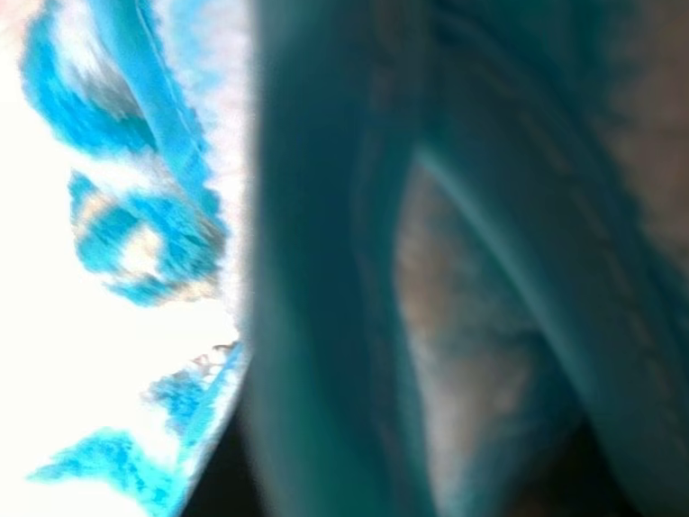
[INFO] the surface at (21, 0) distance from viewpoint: 15.6 cm
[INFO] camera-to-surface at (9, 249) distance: 16.3 cm
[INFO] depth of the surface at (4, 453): 17.1 cm
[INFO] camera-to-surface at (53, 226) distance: 16.0 cm
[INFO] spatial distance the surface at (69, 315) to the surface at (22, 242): 2.2 cm
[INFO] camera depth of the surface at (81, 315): 16.3 cm
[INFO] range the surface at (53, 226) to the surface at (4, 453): 6.5 cm
